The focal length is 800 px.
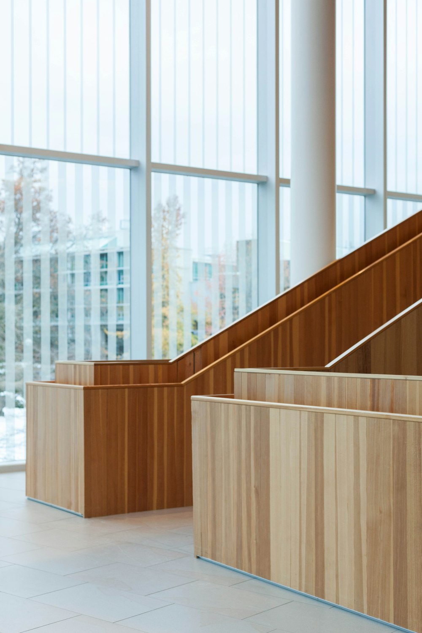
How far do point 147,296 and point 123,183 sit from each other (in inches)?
38.1

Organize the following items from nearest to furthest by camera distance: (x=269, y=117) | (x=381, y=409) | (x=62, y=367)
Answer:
1. (x=381, y=409)
2. (x=62, y=367)
3. (x=269, y=117)

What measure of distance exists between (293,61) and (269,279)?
6.79 feet

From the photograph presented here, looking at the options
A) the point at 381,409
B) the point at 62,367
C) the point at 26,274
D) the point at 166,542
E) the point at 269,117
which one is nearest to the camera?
the point at 381,409

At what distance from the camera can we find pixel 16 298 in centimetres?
611

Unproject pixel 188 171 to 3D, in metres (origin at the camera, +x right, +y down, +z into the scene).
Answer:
(-0.20, -1.27, 6.97)

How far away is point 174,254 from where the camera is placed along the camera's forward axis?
6965 mm

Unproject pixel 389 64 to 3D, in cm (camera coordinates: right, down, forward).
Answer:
(190, -269, 853)

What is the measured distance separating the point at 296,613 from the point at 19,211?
168 inches

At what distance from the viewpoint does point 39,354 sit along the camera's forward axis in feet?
20.5

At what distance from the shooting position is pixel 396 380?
2.62 metres

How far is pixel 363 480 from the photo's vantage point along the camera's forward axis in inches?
103

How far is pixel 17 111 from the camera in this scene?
20.1 ft

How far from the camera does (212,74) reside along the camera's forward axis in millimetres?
7223

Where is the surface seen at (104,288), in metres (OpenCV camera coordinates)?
(-0.87, -0.23, 6.54)

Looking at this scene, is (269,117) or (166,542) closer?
(166,542)

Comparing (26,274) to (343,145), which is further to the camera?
(343,145)

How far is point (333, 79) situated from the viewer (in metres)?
6.32

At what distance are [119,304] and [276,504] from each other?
385cm

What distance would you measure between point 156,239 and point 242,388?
3.71 meters

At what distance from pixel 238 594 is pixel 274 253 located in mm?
4888

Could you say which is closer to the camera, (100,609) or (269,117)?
(100,609)

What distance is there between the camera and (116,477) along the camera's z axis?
4.29 metres
